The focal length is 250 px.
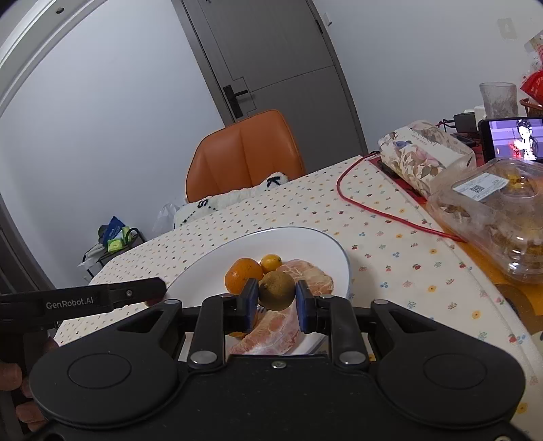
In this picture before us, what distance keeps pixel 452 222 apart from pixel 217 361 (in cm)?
22.8

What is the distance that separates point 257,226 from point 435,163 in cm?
28.7

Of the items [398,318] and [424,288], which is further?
[424,288]

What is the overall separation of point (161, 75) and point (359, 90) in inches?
52.11

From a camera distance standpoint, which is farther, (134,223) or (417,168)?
(134,223)

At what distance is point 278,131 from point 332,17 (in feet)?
3.653

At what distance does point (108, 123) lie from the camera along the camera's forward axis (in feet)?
4.819

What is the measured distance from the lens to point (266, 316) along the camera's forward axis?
0.208m

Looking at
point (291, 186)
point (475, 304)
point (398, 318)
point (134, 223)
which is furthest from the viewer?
point (134, 223)

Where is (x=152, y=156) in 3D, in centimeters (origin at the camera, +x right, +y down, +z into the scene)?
(-91.8, -49.7, 163.2)

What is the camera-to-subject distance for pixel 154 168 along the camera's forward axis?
65.83 inches

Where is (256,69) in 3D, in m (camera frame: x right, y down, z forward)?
(-0.146, -1.023, 1.445)

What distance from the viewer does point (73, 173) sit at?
62.01 inches

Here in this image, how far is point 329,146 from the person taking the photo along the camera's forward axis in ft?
5.652

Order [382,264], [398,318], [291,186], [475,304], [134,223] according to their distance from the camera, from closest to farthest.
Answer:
1. [398,318]
2. [475,304]
3. [382,264]
4. [291,186]
5. [134,223]

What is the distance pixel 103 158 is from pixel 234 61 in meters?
1.216

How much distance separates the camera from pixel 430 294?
18.0 cm

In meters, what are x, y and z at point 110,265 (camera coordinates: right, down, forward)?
(-0.452, 0.108, 0.566)

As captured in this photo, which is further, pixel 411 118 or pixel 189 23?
pixel 189 23

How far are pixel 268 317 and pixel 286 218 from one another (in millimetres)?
217

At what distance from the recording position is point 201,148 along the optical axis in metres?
0.904

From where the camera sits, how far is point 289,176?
2.387 feet

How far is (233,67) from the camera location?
1.425 meters
